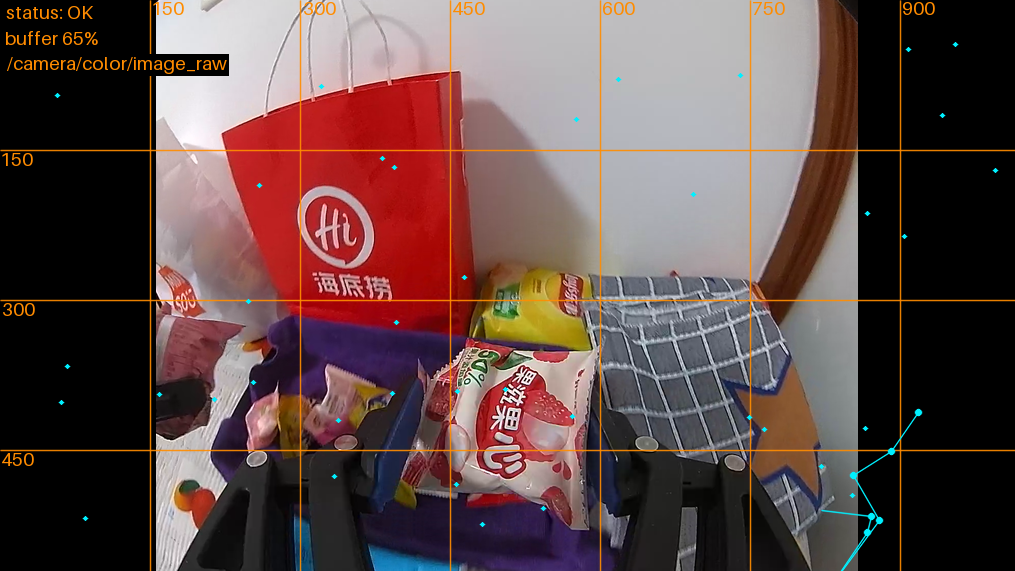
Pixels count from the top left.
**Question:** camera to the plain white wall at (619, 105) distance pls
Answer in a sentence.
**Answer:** It's about 277 mm away.

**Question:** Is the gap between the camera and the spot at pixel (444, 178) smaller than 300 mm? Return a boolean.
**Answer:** True

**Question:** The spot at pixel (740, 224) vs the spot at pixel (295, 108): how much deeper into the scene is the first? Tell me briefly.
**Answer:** Around 173 mm, I think.

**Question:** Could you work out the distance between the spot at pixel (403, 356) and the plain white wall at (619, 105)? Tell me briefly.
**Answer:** About 350 mm, straight-line.

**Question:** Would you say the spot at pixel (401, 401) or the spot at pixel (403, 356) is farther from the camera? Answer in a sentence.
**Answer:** The spot at pixel (403, 356) lies farther out.

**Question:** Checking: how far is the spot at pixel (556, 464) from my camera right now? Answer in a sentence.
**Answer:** It's roughly 88 mm from the lens.

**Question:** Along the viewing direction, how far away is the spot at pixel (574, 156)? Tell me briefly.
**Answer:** Approximately 316 mm.

